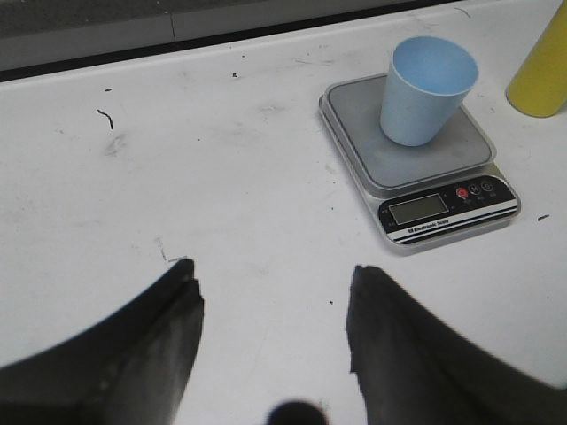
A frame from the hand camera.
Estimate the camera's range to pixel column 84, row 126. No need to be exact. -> Approximately 474 millimeters.
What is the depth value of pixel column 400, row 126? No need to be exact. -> Approximately 409 millimeters.
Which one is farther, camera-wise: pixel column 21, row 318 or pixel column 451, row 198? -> Pixel column 451, row 198.
